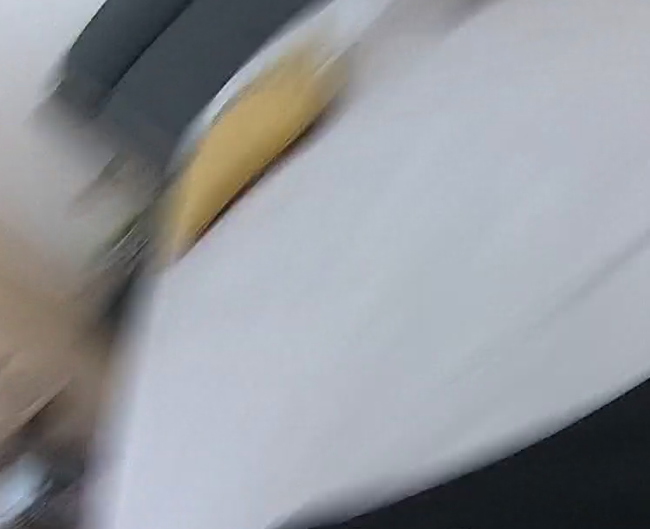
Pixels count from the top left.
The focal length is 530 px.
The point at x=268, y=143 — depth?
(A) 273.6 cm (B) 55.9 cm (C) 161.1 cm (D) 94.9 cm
D
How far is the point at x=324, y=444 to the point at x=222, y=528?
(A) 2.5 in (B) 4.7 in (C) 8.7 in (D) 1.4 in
B
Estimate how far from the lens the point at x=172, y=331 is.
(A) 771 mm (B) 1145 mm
A
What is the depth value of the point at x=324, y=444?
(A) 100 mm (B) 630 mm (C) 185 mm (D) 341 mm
D
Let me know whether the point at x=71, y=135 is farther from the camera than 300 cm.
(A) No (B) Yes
A
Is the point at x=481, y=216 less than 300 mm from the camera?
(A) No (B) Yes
A
